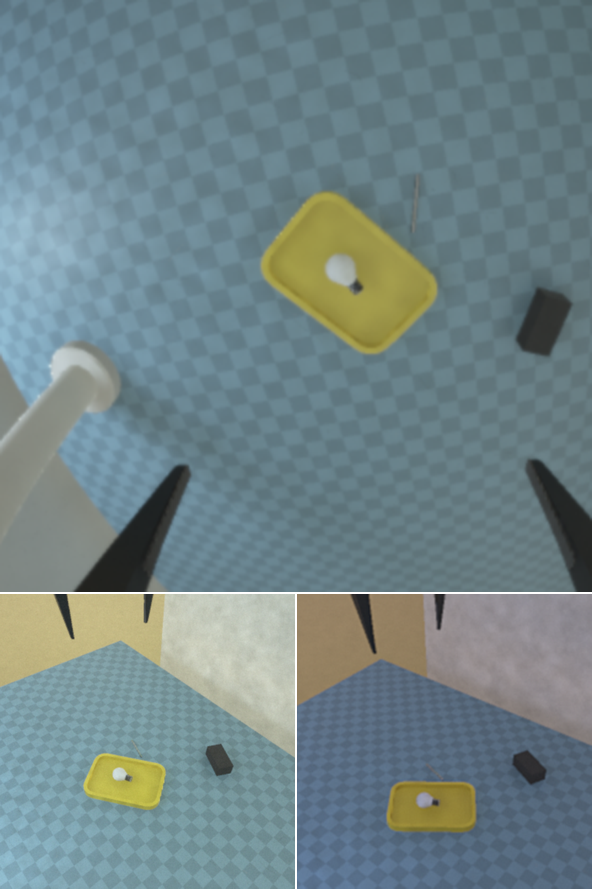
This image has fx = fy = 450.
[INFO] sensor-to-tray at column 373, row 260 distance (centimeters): 39.4
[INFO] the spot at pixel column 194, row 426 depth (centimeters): 50.1
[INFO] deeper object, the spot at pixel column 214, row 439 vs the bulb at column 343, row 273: spot at pixel column 214, row 439
